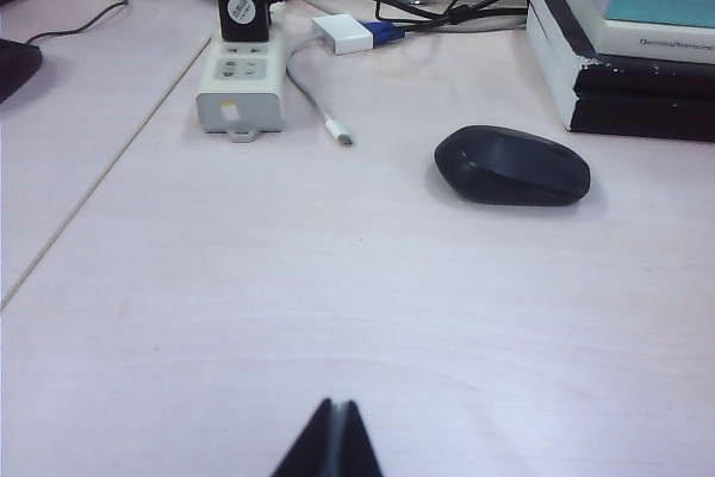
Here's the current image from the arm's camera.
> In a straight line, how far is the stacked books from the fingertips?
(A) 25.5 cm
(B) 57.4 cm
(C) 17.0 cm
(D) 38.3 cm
(D)
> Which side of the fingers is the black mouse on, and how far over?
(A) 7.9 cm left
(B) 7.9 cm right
(B)
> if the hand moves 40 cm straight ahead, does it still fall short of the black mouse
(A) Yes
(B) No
(B)
